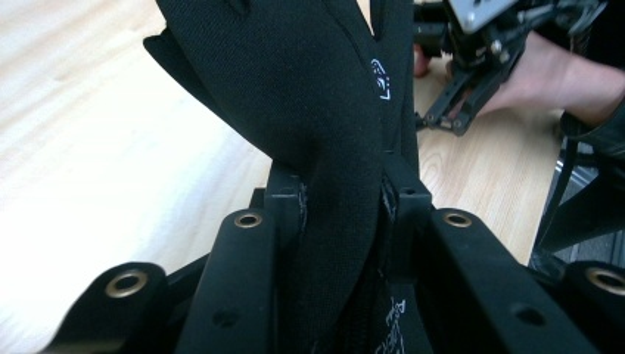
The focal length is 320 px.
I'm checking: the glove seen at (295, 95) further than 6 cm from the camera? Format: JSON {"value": true}
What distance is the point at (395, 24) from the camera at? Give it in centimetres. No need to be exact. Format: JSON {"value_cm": 13}
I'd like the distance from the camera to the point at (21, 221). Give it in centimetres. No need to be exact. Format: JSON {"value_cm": 21}
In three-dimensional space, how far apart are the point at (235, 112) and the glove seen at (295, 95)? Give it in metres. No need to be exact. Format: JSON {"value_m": 0.02}
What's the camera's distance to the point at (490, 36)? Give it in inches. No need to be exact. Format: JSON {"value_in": 9}
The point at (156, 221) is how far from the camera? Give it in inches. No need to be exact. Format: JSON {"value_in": 9}
